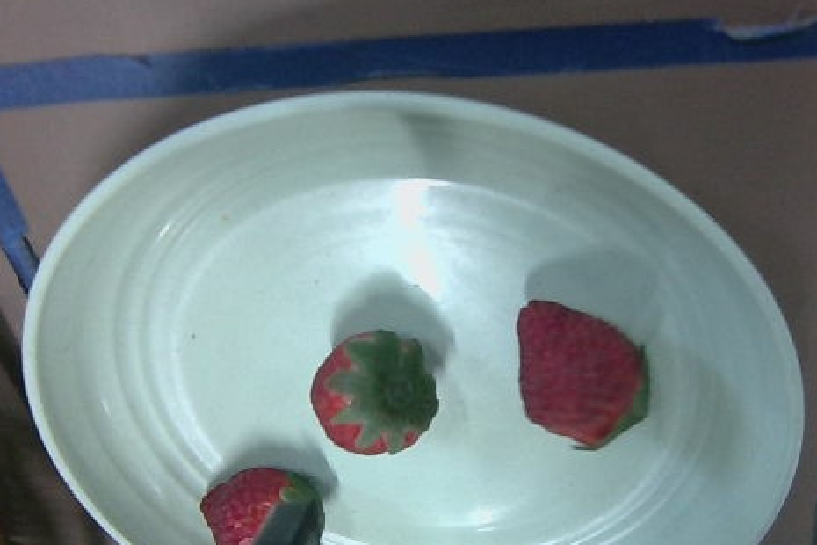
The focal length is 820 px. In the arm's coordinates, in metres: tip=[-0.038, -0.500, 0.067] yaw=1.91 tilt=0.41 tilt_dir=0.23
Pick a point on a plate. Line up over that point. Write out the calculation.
Plate: at (178, 282)
Going straight down, the gripper lands at: (566, 347)
Gap right in the image ≈ -0.096 m
Gap up in the image ≈ 0.016 m
Image right, in the arm's axes = (cos(yaw), sin(yaw)) = (cos(1.91), sin(1.91)) = (-0.333, 0.943)
Image up, in the arm's axes = (-sin(yaw), cos(yaw)) = (-0.943, -0.333)
Move = gap right * image right + gap up * image up = -0.096 * (-0.333, 0.943) + 0.016 * (-0.943, -0.333) = (0.017, -0.096) m
New position = tip + move = (-0.038, -0.500) + (0.017, -0.096) = (-0.021, -0.596) m
Length of the move = sqrt(0.017^2 + (-0.096)^2) = 0.097 m
Lined up before the move (within 0.02 m)? 0.097 >= 0.02, so no
